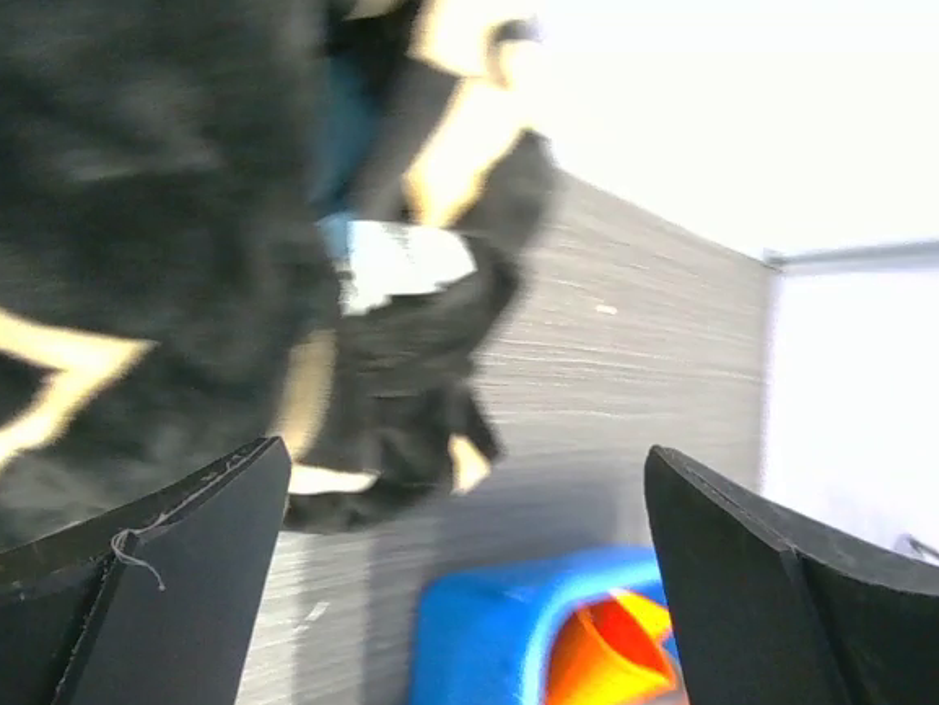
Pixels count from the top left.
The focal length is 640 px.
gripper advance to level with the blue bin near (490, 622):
4.0 cm.
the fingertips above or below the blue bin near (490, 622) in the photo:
Above.
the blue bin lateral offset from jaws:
Right 1.1 cm.
